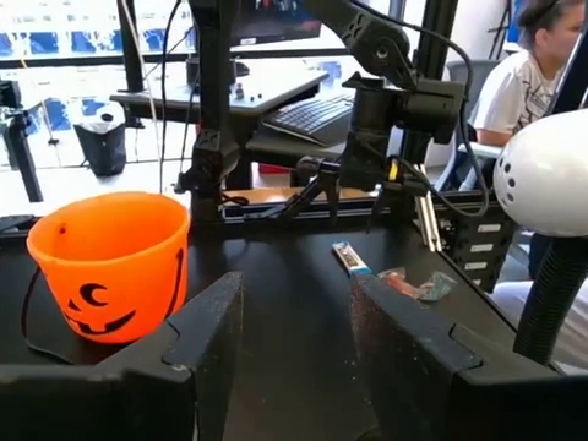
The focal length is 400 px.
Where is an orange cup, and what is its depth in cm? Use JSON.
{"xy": [105, 245], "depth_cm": 53.4}
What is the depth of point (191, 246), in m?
0.66
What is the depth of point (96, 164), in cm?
312.6
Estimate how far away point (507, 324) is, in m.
0.49
